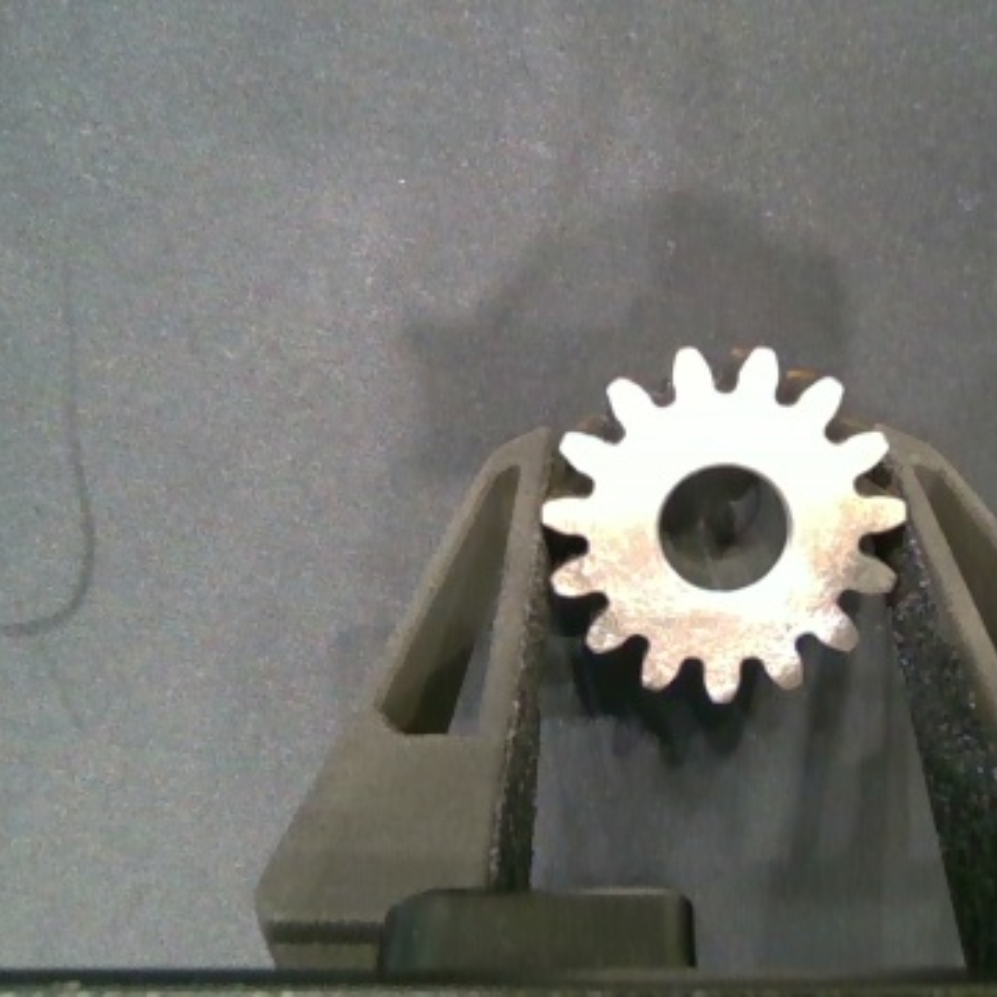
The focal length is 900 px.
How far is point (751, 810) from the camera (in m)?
0.135
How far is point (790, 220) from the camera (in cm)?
12.1
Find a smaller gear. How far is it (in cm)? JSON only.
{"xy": [726, 516], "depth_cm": 11.9}
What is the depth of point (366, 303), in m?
0.123
